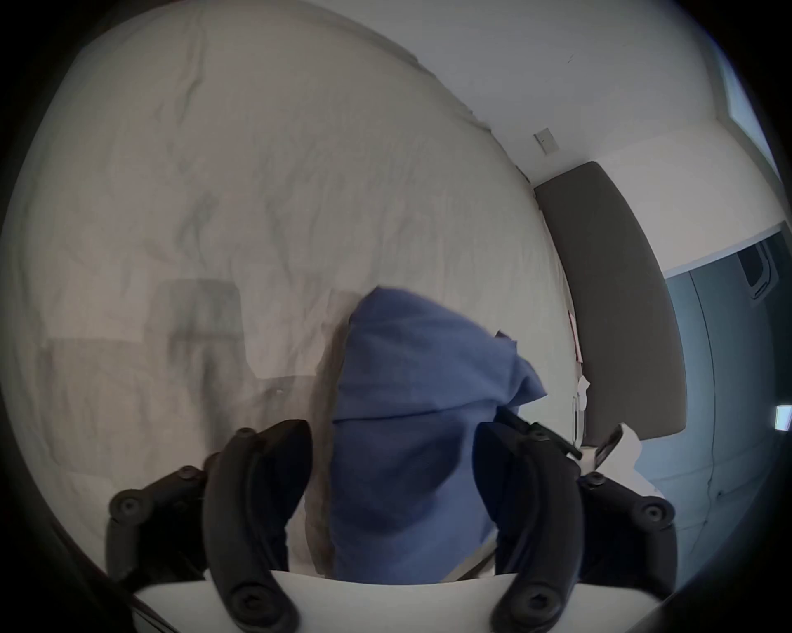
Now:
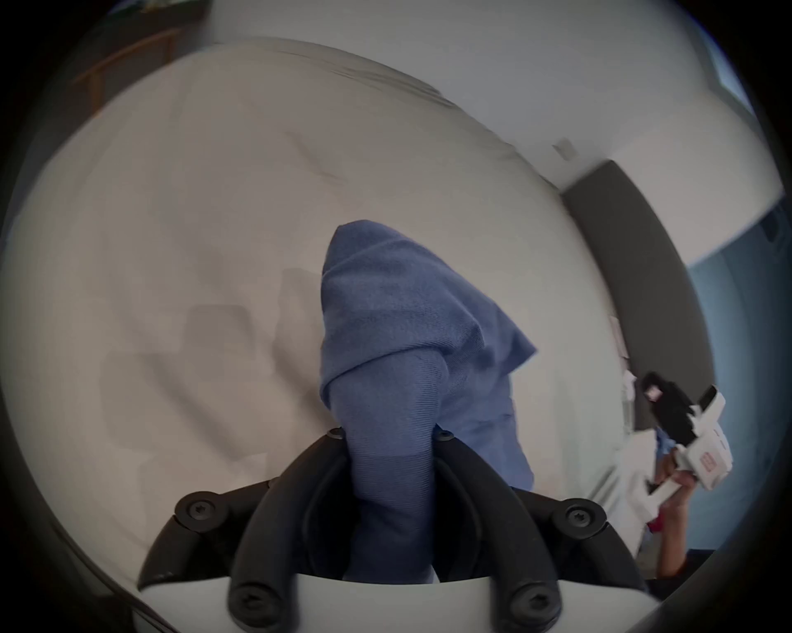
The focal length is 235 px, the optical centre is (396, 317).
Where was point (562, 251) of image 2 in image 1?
[514, 212]
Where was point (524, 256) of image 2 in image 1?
[444, 167]
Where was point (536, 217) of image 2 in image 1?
[485, 167]
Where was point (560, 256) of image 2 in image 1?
[510, 212]
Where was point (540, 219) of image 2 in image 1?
[491, 173]
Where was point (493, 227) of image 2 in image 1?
[399, 122]
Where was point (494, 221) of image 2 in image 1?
[407, 122]
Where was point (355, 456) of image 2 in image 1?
on the gripper
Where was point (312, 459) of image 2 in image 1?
on the gripper
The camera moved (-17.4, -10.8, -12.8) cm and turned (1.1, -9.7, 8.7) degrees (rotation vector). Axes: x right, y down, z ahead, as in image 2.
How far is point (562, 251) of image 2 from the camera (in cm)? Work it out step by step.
Same point in image 1: (514, 212)
Lens distortion: too large to triangulate
Depth by eye ~ 61.3 cm
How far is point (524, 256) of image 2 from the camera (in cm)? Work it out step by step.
Same point in image 1: (444, 167)
Lens distortion: too large to triangulate
Depth by eye ~ 42.4 cm
